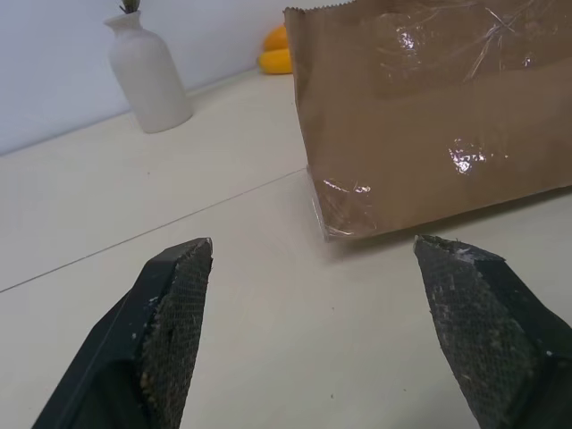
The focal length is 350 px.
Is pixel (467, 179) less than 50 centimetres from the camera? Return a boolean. true
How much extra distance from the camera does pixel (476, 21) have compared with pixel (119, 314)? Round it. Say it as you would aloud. thirteen centimetres
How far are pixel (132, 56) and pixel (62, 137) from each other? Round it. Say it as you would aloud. twenty-six centimetres
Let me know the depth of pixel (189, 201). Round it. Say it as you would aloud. thirty-two centimetres
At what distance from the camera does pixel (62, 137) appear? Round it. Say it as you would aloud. sixty-one centimetres
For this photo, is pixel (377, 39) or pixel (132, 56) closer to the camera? pixel (377, 39)
